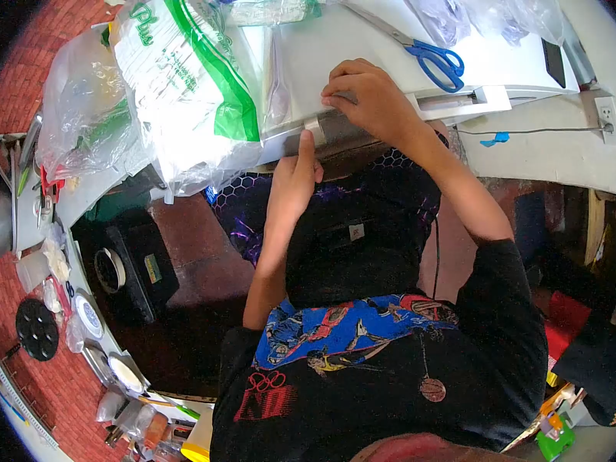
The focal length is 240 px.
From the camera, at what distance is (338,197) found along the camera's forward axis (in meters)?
0.488

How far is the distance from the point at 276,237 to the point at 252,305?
0.395 feet

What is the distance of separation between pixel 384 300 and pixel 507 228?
0.745ft

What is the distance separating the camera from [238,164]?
1.022 ft

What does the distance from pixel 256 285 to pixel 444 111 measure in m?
0.393

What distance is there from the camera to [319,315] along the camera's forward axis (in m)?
0.318

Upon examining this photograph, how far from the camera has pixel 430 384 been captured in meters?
0.157

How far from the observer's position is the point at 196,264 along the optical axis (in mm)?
1301

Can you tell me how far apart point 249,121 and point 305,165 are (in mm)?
92

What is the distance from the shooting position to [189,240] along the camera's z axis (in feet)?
4.231

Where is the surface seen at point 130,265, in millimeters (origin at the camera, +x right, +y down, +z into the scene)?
(-900, 166, 931)

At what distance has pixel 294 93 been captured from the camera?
283 mm

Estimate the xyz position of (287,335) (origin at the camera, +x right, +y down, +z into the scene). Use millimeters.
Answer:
(-29, 140, 296)

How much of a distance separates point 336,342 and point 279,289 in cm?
13.9

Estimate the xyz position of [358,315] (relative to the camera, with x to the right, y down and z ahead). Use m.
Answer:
(0.065, 0.110, 0.289)

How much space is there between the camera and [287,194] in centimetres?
28.9

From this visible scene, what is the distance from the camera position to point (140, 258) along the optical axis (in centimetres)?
99.3

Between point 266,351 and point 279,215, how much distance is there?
17.3cm
